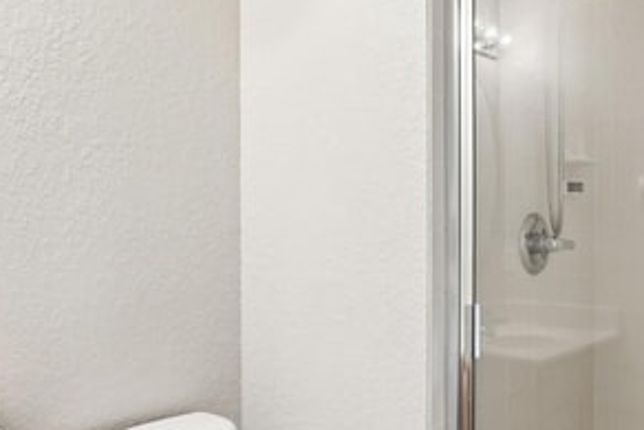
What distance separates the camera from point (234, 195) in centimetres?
202

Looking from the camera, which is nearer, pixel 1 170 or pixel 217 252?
pixel 1 170

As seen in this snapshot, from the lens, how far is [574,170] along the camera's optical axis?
1.80m

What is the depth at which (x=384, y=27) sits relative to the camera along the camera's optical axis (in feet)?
5.48

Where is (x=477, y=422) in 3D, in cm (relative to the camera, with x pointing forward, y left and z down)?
(166, -38, 50)

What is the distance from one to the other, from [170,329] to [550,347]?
1033 millimetres

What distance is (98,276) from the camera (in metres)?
1.69

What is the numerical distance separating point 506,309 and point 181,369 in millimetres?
879

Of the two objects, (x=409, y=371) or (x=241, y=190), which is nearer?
(x=409, y=371)

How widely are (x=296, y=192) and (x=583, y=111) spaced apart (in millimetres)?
765

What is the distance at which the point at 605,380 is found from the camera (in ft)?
6.55

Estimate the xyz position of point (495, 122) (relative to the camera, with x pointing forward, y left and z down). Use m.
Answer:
(1.68, -0.42, -0.22)

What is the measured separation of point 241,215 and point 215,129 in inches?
10.5

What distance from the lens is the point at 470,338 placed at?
1.64 metres

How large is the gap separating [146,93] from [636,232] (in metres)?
1.34

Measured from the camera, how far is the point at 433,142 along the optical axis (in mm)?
1612

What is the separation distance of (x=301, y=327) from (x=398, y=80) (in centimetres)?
71

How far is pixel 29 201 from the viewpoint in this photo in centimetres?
156

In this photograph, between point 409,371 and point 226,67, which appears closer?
point 409,371

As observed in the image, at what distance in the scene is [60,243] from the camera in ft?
5.30

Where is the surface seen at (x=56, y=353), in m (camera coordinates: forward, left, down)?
(1.60, 0.64, 0.34)
